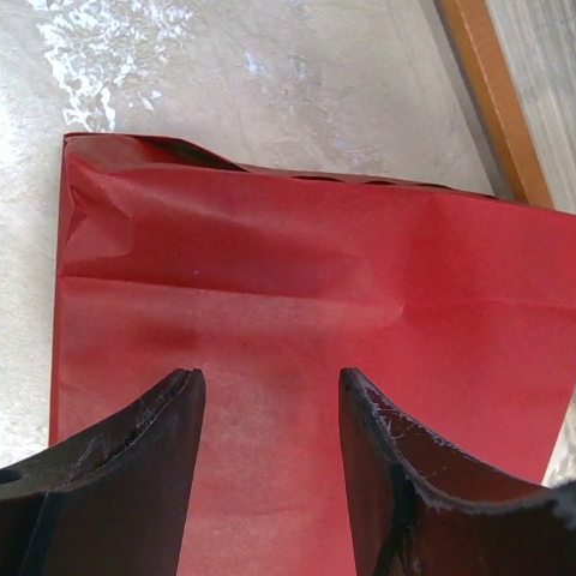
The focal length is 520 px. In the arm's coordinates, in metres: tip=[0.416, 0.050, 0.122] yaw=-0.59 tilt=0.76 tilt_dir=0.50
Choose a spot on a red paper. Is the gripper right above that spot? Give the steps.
Red paper: pixel (261, 276)
Where the gripper would land: (219, 333)
Offset right in the picture ≈ 0.014 m
Offset up in the picture ≈ 0.022 m
Picture right, in the arm's axes = (cos(yaw), sin(yaw)) = (cos(-0.59), sin(-0.59)) = (0.831, -0.556)
Picture up, in the arm's axes = (-sin(yaw), cos(yaw)) = (0.556, 0.831)
Move = offset right × picture right + offset up × picture up = 0.014 × (0.831, -0.556) + 0.022 × (0.556, 0.831) = (0.024, 0.010) m
Goal = tip + move = (0.416, 0.050) + (0.024, 0.010) = (0.440, 0.060) m
Length of the move = √(0.024² + 0.010²) = 0.026 m
Lined up (within 0.02 m)? 0.026 ≥ 0.02, so no
